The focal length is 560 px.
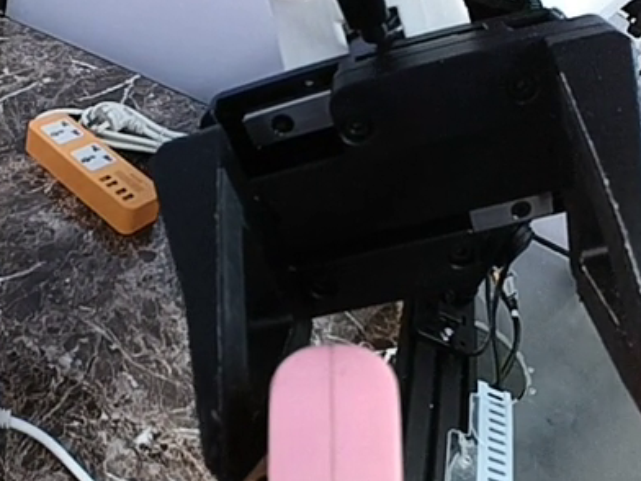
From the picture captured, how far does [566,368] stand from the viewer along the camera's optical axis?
0.586 m

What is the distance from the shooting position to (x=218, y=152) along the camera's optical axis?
12.2 centimetres

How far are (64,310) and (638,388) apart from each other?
0.405 m

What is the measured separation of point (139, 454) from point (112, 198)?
228 millimetres

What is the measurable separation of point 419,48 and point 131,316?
357 mm

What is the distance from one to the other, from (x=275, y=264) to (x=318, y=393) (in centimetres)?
7.5

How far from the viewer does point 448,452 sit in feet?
1.444

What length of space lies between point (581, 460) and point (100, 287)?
47.5 centimetres

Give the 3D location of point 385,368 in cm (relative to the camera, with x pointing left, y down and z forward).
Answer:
(-0.9, 1.7, 7.3)

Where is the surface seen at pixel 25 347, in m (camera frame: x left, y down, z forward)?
(0.213, 0.078, 0.362)

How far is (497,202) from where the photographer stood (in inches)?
5.62

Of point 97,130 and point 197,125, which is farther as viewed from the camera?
point 197,125

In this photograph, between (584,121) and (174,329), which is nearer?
(584,121)

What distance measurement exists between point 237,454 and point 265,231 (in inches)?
2.50

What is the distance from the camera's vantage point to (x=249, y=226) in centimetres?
13.0

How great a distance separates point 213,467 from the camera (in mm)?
87

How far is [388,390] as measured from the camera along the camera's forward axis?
71mm

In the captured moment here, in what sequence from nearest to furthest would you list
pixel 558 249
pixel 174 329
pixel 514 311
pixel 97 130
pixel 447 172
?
pixel 447 172 → pixel 174 329 → pixel 97 130 → pixel 514 311 → pixel 558 249

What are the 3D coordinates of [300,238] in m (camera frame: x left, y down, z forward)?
(0.006, -0.001, 0.155)

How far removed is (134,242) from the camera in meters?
0.483

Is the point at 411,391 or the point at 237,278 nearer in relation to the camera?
the point at 237,278

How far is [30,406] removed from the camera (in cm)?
33.2

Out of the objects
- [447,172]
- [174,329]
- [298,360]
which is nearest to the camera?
[298,360]
